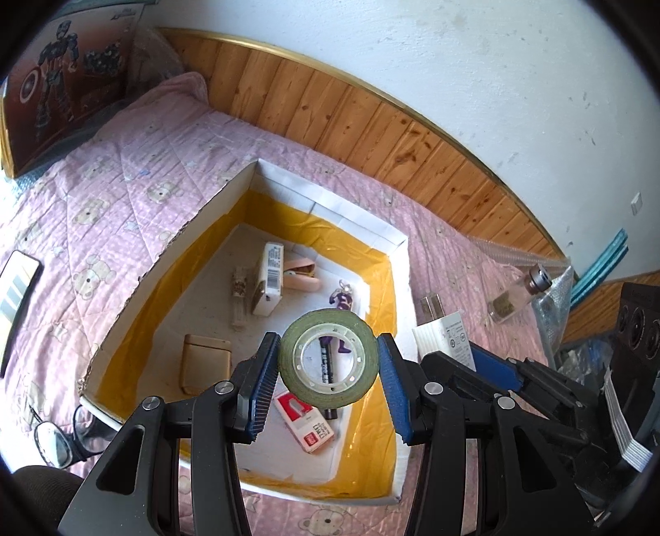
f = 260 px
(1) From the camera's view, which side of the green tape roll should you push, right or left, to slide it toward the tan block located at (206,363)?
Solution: Right.
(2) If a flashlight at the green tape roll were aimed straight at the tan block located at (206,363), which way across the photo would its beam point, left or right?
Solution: Left.
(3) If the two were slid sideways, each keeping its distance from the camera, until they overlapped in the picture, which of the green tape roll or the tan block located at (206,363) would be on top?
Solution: The green tape roll.
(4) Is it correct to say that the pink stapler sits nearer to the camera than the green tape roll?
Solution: No.
